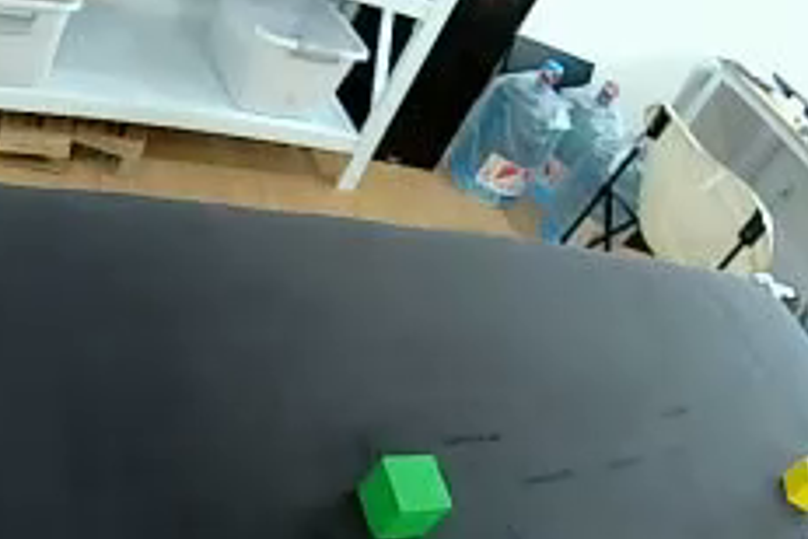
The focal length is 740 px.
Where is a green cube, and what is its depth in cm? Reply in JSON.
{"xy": [404, 495], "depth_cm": 33.0}
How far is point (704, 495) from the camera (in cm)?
47.6
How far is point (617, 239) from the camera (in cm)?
201.3
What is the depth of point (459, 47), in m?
1.806
